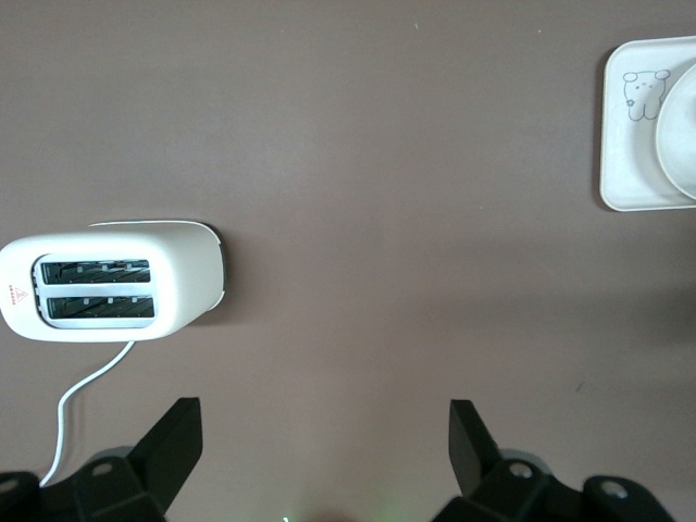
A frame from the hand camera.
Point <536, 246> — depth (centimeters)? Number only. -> 60.9
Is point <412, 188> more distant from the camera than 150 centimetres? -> Nope.
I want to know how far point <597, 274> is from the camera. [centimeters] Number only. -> 61.2
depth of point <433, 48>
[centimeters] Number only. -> 57.2
